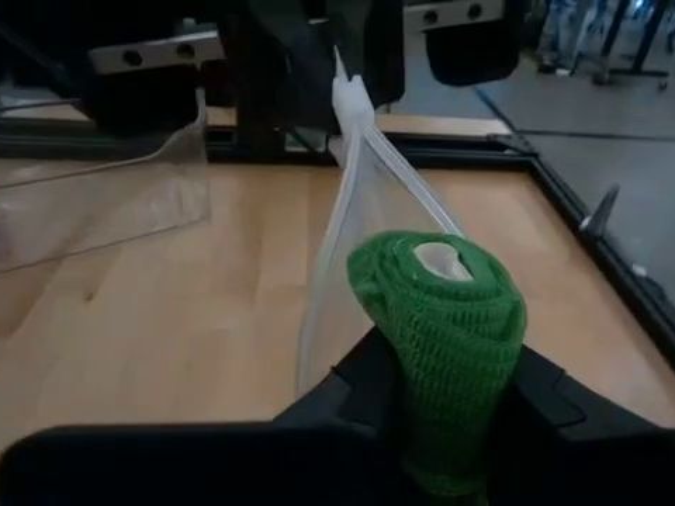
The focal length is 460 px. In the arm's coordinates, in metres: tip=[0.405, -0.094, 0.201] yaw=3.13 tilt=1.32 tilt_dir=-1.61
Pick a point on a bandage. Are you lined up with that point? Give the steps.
Bandage: pixel (438, 322)
Where the gripper would land if lowered straight down: (433, 333)
Offset right in the picture ≈ -0.005 m
Offset up in the picture ≈ -0.021 m, ignoring height (the point only appears above the landing spot because of the viewpoint)
Picture right, in the arm's axes = (cos(yaw), sin(yaw)) = (cos(3.13), sin(3.13)) = (-1.000, 0.012)
Picture up, in the arm's axes = (-sin(yaw), cos(yaw)) = (-0.012, -1.000)
Move = offset right · picture right + offset up · picture up = -0.005 · (-1.000, 0.012) + (-0.021) · (-0.012, -1.000) = (0.005, 0.021) m
New position = tip + move = (0.405, -0.094) + (0.005, 0.021) = (0.410, -0.073) m
Length of the move = √(0.005² + 0.021²) = 0.022 m
Lined up (within 0.02 m)? 0.022 ≥ 0.02, so no
